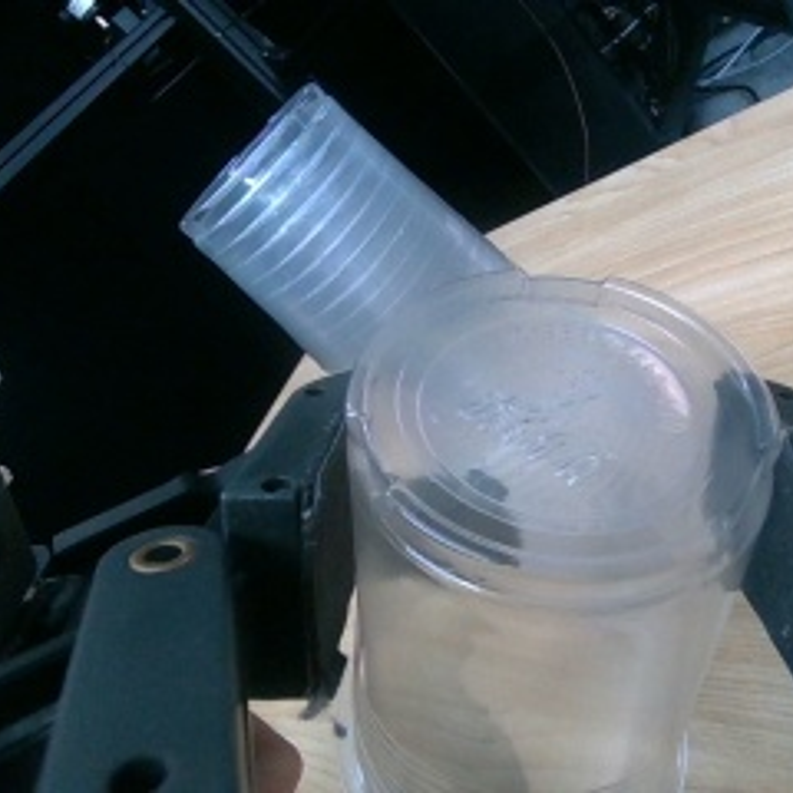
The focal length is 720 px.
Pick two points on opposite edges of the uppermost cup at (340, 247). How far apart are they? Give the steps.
True size ≈ 4.9 cm
Opposite edges: (276, 317), (409, 175)
Apparent size = sqrt((409 - 276)^2 + (317 - 175)^2) = 195 px
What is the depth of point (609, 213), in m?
0.446
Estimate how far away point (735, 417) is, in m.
0.087
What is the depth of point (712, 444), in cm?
8.6
